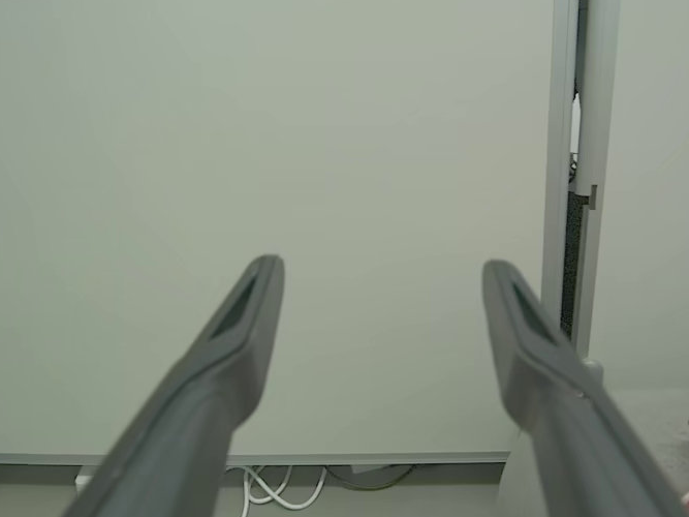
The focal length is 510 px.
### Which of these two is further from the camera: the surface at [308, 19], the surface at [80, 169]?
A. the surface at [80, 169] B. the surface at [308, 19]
A

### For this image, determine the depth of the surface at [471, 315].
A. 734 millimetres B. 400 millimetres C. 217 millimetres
A

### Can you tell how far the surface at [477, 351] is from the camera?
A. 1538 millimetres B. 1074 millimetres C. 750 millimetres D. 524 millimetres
C

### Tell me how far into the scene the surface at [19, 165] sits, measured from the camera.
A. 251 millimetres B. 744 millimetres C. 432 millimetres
B

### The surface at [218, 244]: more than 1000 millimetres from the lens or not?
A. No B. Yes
A

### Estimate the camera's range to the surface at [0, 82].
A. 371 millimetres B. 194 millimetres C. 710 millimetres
C

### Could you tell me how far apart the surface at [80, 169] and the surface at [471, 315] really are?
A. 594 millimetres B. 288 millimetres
A

